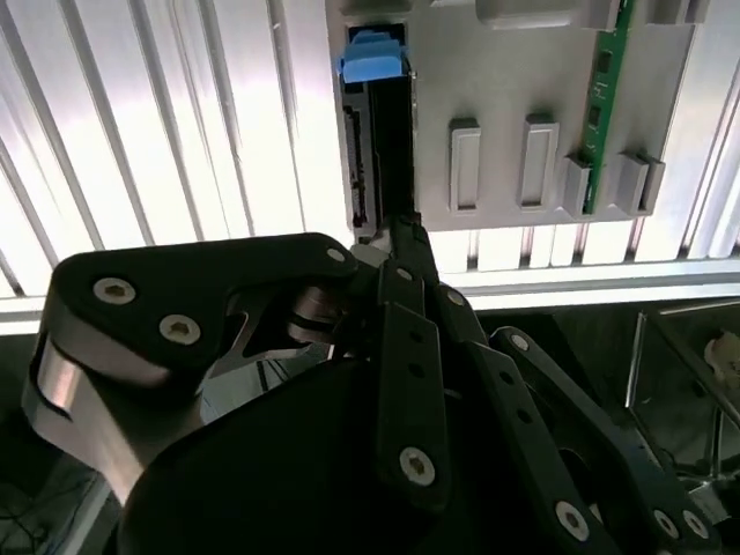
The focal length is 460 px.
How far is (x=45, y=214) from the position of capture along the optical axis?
1.076ft

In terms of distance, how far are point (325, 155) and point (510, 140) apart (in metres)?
0.120

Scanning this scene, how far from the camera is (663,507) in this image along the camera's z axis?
83mm

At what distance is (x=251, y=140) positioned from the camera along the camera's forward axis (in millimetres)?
299

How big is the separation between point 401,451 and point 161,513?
3.2 centimetres

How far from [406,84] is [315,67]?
162mm

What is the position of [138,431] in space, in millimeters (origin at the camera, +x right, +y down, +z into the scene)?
(-35, 24, 69)

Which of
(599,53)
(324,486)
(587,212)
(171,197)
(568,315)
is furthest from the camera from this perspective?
(568,315)

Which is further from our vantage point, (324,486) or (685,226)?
(685,226)

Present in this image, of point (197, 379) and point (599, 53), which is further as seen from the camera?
point (599, 53)

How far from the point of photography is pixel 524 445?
0.251 feet

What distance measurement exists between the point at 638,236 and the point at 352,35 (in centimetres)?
25.0

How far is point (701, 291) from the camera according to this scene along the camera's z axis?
0.356 metres

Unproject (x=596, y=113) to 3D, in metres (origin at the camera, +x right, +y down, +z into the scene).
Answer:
(0.134, -0.095, 0.268)

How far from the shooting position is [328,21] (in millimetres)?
260

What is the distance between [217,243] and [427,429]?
0.057 meters

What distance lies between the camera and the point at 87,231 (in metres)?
0.334

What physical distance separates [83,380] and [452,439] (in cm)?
6.3

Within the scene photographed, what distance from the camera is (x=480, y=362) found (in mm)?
96

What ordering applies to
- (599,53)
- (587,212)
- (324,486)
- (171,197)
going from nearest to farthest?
(324,486) → (599,53) → (587,212) → (171,197)

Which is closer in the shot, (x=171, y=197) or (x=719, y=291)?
(x=171, y=197)

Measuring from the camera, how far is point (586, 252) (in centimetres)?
33.9

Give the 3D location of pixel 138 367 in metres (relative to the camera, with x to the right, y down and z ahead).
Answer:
(-0.035, 0.014, 0.069)
